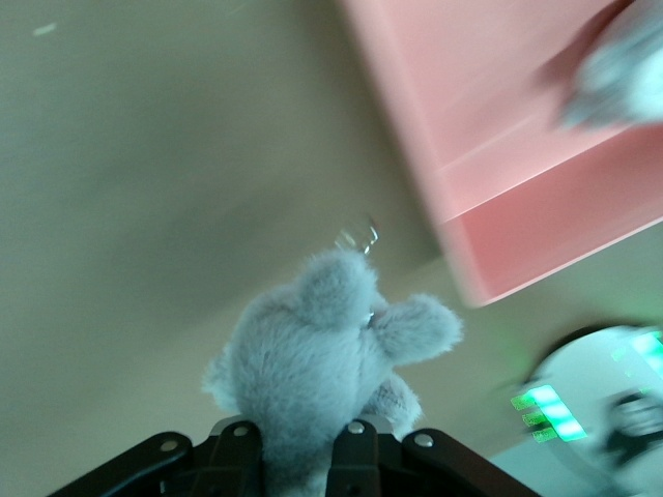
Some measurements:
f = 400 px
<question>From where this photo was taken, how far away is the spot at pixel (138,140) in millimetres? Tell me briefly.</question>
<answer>I'd say 282 millimeters.</answer>
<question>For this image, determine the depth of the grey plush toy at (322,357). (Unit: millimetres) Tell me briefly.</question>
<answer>About 132 millimeters from the camera.</answer>
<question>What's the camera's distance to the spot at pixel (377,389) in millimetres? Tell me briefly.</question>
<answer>Approximately 152 millimeters.</answer>
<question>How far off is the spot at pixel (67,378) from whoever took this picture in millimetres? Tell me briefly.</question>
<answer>Approximately 404 millimeters.</answer>
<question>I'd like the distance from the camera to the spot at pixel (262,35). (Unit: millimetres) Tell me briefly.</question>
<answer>Maybe 259 millimeters.</answer>
